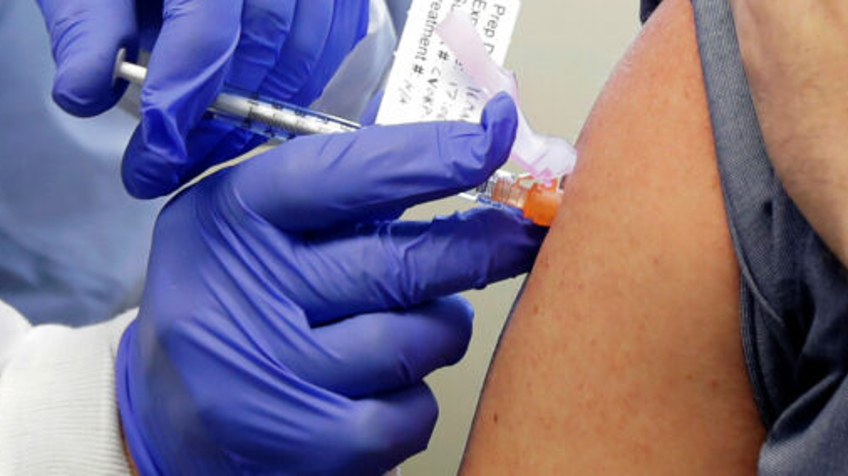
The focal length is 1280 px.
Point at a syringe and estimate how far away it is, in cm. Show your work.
Position in the image: (322, 123)
Endpoints: (114, 69), (557, 206)
Size in pixels = √((557 − 114)² + (206 − 69)²) = 464 px
Physical size ≈ 12.8 cm
Depth = focal length × physical size / size in pixels = 1280 × 12.8 / 464 = 35.3 cm
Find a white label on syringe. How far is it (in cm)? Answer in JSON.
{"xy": [434, 62], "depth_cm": 32.7}
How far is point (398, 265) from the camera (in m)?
0.334
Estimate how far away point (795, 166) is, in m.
0.263
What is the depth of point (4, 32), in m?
0.452
